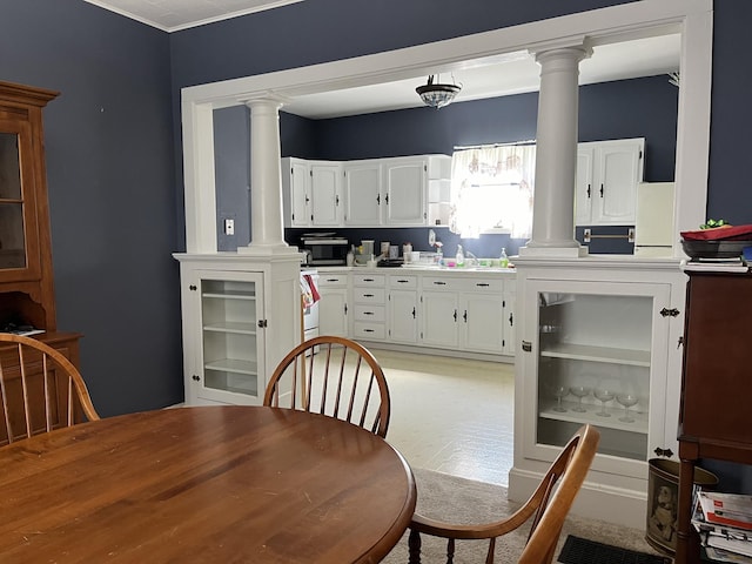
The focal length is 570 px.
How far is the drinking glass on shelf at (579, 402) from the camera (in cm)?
277.7
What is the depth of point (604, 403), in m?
2.730
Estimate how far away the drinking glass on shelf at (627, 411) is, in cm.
265.6
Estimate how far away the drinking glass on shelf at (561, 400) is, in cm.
279.9
